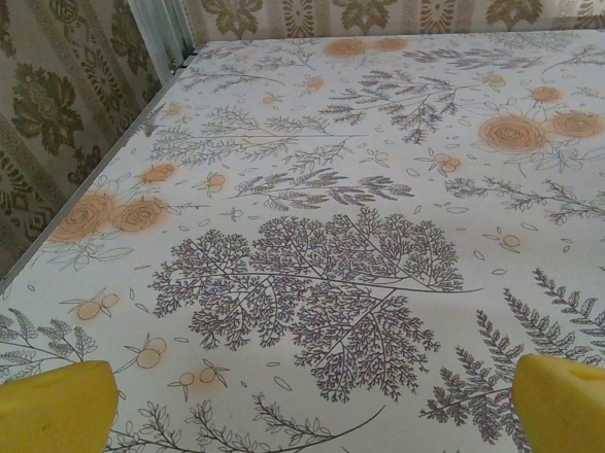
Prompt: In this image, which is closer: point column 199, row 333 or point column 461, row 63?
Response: That would be point column 199, row 333.

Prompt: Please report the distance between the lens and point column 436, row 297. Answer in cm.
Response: Roughly 18.4 cm.

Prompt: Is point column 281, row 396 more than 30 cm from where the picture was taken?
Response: No

